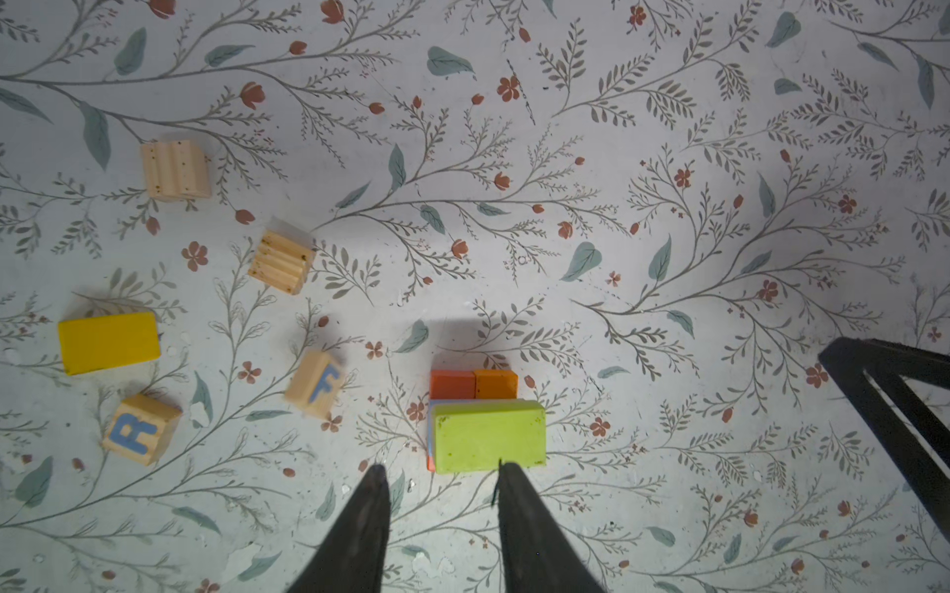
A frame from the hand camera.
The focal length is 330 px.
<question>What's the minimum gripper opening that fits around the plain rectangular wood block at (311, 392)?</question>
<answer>1.1 in</answer>
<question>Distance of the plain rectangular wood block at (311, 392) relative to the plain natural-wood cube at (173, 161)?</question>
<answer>6.1 in</answer>
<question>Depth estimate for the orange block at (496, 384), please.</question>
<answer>8.8 in</answer>
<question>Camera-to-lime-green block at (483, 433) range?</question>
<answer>7.0 in</answer>
